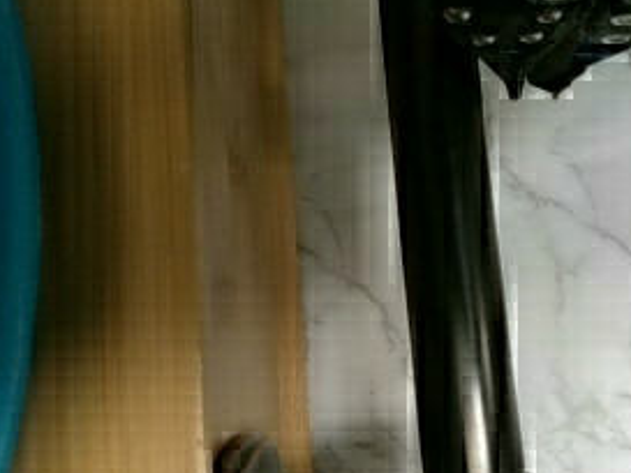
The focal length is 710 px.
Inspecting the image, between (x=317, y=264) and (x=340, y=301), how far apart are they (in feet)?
0.05

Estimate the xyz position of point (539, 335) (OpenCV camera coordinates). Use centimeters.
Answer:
(7.4, 3.3, 23.1)

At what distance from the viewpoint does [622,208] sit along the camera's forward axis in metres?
0.23

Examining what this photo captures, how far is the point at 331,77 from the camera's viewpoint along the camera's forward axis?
0.809ft

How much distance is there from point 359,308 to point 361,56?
0.09 m

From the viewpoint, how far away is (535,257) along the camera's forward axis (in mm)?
233

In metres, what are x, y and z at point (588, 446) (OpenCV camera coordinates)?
(0.088, 0.068, 0.225)

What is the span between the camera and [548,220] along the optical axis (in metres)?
0.23

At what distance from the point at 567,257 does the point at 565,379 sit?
0.04 metres

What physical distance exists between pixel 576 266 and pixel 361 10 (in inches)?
4.54

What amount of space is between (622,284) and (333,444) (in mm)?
109

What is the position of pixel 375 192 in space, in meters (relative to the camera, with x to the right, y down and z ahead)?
(0.020, -0.015, 0.241)

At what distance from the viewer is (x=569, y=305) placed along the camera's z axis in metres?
0.23

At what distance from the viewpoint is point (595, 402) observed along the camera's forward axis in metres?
0.23

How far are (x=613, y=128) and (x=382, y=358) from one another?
0.365ft

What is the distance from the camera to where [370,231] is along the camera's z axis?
0.24 m

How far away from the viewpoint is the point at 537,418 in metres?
0.23

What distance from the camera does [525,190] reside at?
0.24 meters
